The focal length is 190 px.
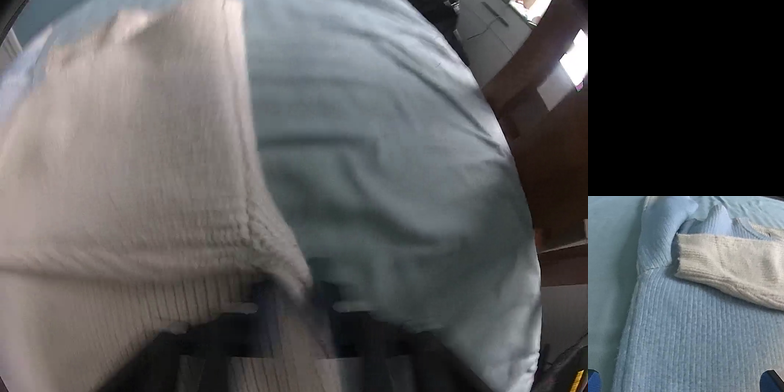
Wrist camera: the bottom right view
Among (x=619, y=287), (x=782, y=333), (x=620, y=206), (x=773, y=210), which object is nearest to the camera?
(x=782, y=333)

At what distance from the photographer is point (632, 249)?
1.173 ft

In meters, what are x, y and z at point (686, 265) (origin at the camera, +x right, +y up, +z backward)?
(0.001, 0.044, -0.297)

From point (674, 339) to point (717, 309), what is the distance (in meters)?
0.078

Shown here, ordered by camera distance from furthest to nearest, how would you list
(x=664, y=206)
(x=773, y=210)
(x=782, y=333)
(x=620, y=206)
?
(x=773, y=210) > (x=620, y=206) > (x=664, y=206) > (x=782, y=333)

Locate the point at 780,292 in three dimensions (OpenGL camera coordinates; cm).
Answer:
(15.9, 0.5, -29.3)

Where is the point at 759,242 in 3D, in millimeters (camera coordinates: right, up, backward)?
(155, 112, -371)

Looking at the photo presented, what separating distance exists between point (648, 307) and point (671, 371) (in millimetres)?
88

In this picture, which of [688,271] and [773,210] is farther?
[773,210]

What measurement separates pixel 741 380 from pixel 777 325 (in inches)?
4.14

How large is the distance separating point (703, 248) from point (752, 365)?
208 millimetres

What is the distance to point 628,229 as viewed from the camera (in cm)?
41.7

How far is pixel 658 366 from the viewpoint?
196 mm

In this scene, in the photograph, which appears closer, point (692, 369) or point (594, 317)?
point (692, 369)

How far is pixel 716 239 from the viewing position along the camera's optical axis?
1.136 ft

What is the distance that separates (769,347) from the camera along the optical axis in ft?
0.741

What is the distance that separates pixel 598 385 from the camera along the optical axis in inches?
3.79

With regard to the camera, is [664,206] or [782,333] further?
[664,206]

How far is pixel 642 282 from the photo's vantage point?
0.269 meters

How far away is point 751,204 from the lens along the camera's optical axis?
0.627 meters

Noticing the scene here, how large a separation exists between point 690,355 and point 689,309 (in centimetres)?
6.7

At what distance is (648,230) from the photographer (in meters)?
0.351

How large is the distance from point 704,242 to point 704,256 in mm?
39
